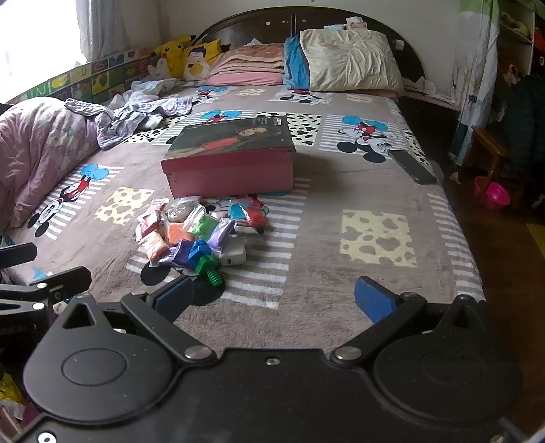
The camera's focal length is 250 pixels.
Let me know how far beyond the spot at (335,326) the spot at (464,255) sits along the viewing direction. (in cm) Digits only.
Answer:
7.3
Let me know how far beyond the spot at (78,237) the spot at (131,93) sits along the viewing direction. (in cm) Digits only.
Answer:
81.7
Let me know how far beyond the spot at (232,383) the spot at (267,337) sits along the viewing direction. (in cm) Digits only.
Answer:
27.8
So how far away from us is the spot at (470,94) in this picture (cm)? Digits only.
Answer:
117.9
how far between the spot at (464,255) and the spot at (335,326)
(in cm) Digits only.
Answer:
31.5
